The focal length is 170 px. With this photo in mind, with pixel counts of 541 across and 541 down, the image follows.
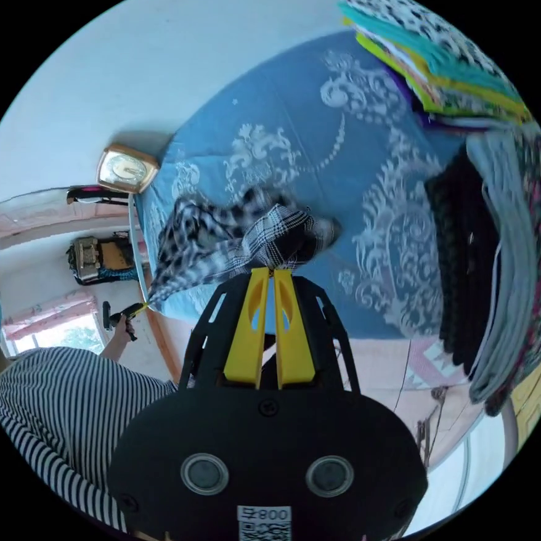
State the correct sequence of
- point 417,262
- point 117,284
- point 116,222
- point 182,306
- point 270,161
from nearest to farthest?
point 417,262, point 270,161, point 182,306, point 116,222, point 117,284

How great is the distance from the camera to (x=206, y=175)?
0.503 metres

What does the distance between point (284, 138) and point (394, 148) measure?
0.246 meters

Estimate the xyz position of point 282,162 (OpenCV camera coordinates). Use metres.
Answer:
(0.029, -0.253, 0.361)

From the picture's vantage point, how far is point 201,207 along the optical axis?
0.526 meters

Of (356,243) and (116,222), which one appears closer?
(356,243)

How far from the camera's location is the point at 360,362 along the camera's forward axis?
814 millimetres

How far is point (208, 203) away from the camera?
1.695 ft

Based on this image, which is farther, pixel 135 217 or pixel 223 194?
pixel 135 217

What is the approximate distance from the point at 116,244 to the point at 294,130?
2.344 m

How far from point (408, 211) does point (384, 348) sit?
77.8 cm

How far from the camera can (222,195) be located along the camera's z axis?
478mm

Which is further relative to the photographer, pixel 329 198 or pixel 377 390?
pixel 377 390

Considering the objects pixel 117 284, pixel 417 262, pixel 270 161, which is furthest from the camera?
pixel 117 284

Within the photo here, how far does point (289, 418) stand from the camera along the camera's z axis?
40 millimetres

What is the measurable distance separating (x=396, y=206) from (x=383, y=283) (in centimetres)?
14.6

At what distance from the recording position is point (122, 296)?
2097 mm

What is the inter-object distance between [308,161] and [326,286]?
27.2 cm

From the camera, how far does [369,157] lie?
0.856ft

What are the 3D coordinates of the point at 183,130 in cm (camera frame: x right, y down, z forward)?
(-36.2, -59.3, 53.1)

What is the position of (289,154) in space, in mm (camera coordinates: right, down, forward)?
(44, -266, 348)

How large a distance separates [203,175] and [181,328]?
2063 millimetres

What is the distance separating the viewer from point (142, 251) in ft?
5.442
